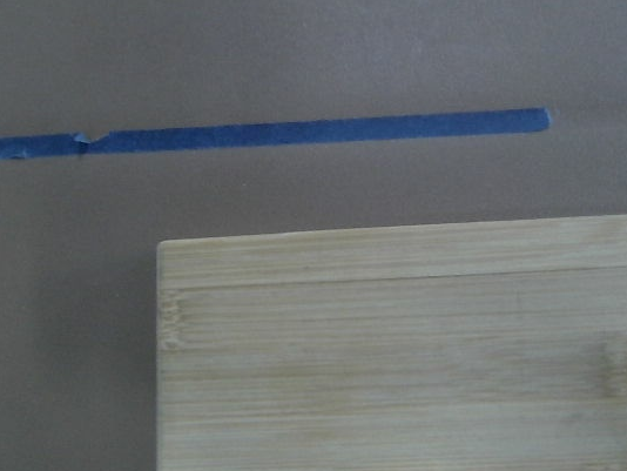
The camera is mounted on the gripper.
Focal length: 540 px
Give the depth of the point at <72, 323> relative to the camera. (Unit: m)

roughly 0.225 metres

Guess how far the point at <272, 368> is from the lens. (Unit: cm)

roughly 20.3 centimetres

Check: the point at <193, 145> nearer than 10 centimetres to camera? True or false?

false

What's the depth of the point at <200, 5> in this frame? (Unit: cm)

roughly 24.2 centimetres

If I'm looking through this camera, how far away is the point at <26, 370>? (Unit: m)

roughly 0.224 metres

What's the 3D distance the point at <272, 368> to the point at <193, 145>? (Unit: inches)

roughly 4.0 inches

